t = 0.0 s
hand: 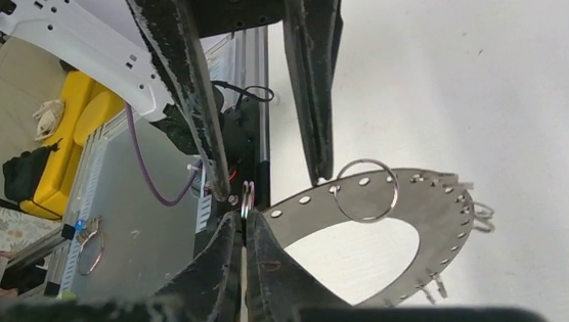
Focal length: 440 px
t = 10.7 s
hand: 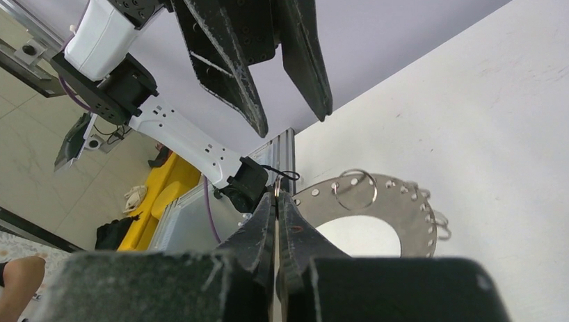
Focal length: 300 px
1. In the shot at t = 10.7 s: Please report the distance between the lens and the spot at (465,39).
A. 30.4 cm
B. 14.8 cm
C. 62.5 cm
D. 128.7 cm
C
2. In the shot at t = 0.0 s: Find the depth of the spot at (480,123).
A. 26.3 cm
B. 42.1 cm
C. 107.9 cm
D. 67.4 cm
B
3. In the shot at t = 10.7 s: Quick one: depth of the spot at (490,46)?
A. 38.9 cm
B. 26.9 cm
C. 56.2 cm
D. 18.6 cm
C
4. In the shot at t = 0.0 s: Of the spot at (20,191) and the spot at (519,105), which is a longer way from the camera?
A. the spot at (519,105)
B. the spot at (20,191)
B
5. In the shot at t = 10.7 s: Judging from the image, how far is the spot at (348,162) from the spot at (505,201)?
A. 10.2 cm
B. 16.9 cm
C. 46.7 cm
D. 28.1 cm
D
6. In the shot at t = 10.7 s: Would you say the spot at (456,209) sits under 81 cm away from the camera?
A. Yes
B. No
A
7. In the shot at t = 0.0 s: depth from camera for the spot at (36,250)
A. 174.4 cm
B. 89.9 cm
B
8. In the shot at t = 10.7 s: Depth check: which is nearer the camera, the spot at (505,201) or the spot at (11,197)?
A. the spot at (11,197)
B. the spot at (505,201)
B
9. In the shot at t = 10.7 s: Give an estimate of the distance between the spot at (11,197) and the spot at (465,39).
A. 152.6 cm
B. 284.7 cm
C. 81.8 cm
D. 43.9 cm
B
